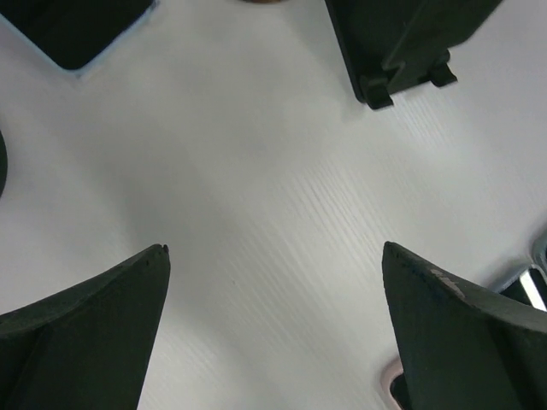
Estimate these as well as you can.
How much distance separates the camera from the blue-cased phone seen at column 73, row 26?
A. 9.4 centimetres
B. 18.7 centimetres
B

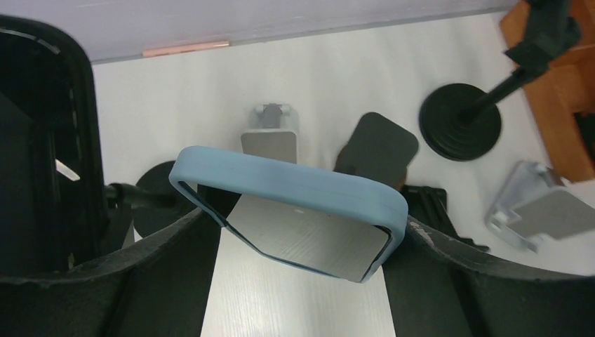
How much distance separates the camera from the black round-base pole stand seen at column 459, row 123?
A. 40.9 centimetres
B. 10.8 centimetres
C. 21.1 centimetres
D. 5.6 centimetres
A

